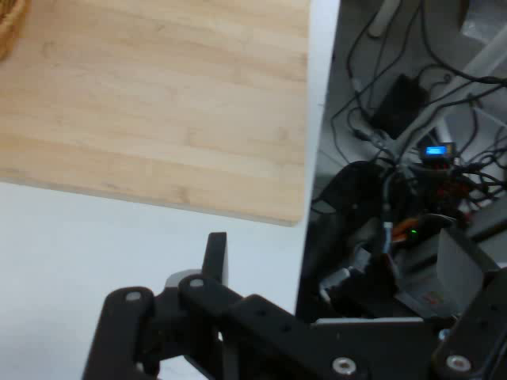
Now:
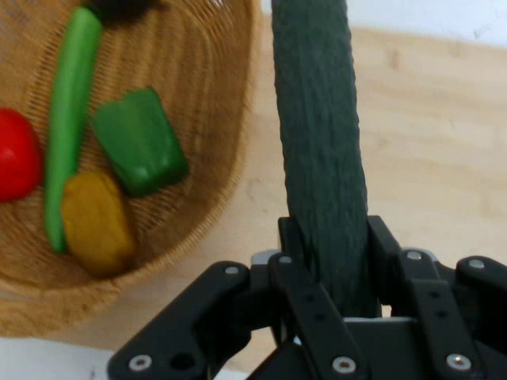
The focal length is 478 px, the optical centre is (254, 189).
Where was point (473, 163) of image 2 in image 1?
[232, 43]
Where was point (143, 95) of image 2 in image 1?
out of view
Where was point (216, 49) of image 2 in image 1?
out of view
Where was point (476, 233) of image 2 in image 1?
[230, 88]
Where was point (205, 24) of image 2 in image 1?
out of view
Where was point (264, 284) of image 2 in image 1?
on the gripper
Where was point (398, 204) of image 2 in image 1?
[173, 65]
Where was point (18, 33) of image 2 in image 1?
out of view
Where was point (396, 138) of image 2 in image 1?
[175, 21]
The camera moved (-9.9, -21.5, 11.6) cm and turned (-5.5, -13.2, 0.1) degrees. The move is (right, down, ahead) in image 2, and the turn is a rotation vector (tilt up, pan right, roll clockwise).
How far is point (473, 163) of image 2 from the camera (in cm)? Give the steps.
In image 1: (232, 43)
Lens distortion: small
With the camera's turn undone = (232, 43) rotated by (5.5, 13.2, -0.1) degrees = (344, -12)
Disparity in y = -12 - 163 = -175 px
Pixels from centre = -12 - 189 = -201 px
Depth = (focal length * move down - pixels from centre * move ahead) / disparity = (478 * (-21.5) - (-201) * 11.6) / (-175) = (-10277 - (-2331.6)) / (-175) = -7945.4 / (-175) = 45.4 cm
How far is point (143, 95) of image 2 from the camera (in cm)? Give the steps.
In image 1: out of view, so can't triangulate
Estimated depth: about 39.6 cm
